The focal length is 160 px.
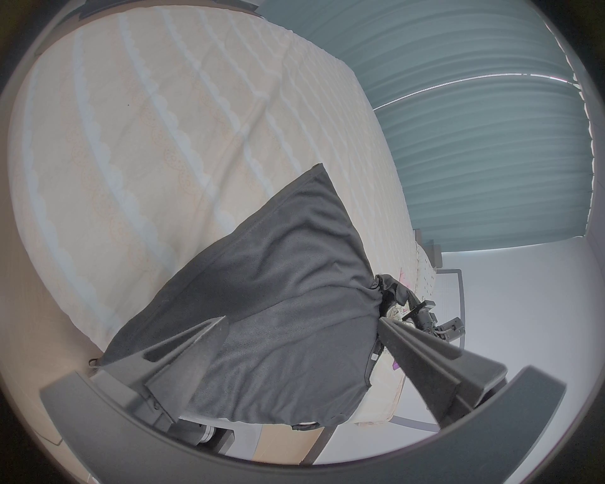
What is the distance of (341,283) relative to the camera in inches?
11.74

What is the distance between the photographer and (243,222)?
0.583ft

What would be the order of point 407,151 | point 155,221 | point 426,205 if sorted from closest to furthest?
point 155,221 → point 407,151 → point 426,205

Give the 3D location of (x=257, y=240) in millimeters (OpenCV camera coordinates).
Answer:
(-49, -1, 182)

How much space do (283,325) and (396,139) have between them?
64.16 inches

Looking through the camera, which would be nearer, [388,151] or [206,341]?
[206,341]

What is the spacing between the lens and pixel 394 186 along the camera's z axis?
86.6 centimetres

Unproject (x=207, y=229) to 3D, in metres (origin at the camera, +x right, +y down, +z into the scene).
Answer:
(-0.092, -0.012, 0.147)

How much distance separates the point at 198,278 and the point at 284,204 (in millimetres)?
139

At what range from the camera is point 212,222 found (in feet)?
0.497

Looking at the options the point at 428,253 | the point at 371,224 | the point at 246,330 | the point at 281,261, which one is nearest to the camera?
the point at 246,330

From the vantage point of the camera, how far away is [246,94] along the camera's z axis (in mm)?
182

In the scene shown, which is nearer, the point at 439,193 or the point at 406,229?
the point at 406,229

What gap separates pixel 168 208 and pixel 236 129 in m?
0.127

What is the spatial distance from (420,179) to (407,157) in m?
0.244

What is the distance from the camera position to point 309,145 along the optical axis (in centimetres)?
27.9

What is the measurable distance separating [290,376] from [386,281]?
1.290ft

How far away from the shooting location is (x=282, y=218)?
0.209 meters

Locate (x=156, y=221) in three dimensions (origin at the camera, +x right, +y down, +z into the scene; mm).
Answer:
(-125, -17, 113)

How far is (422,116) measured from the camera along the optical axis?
920mm

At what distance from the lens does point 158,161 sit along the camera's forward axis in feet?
0.368

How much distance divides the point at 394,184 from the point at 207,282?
107.3 centimetres

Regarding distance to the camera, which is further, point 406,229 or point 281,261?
point 406,229
